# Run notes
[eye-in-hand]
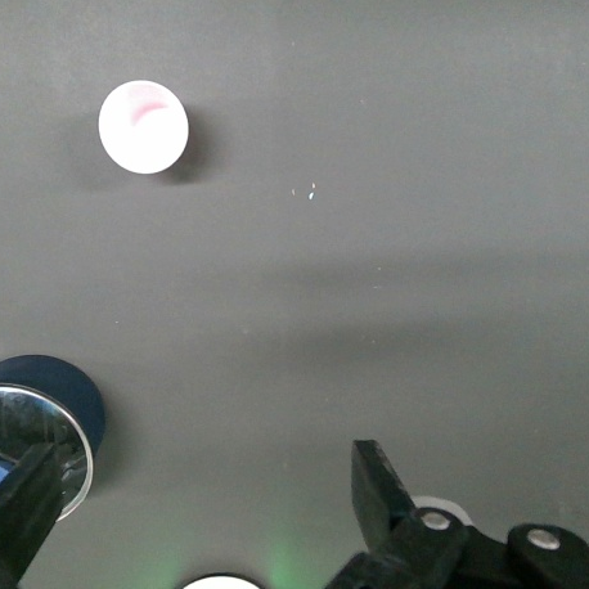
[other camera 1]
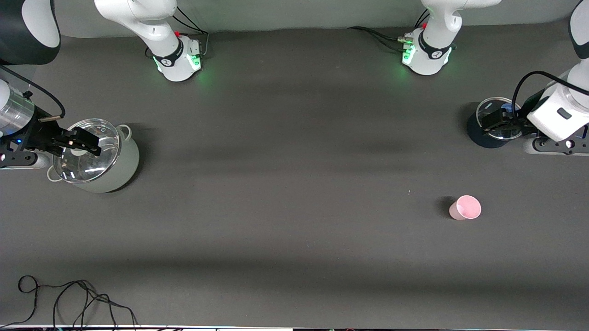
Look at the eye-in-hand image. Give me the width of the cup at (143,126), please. 8.0cm
